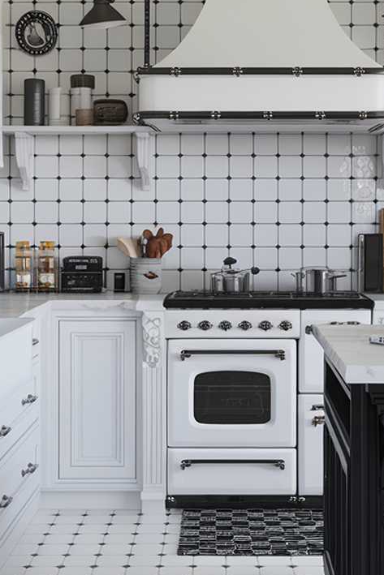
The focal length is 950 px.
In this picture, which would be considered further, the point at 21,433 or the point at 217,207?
the point at 217,207

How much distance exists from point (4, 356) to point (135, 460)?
3.67 feet

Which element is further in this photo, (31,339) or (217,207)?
(217,207)

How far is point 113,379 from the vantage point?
4131 mm

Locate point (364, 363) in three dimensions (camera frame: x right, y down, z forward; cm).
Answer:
(37, 16, 206)

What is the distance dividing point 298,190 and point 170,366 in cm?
114

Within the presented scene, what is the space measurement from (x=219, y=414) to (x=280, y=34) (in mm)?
1649

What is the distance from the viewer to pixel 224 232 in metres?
4.61

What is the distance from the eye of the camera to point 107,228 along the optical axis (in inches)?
183

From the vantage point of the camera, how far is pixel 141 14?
14.9 ft

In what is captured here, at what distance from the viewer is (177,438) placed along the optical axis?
13.3ft

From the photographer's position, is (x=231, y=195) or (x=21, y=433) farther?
(x=231, y=195)

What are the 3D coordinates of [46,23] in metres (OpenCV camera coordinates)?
(-0.70, -1.28, 4.54)

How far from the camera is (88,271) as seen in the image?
4505 millimetres

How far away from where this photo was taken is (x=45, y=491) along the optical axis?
4.16 m

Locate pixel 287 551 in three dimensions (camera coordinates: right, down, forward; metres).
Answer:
(0.36, 0.98, 3.57)

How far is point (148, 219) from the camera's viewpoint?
4.63 meters

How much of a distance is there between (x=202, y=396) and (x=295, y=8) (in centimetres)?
172

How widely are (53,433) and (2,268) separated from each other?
0.90 m

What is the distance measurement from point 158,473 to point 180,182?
1.41 meters

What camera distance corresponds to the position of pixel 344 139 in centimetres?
457
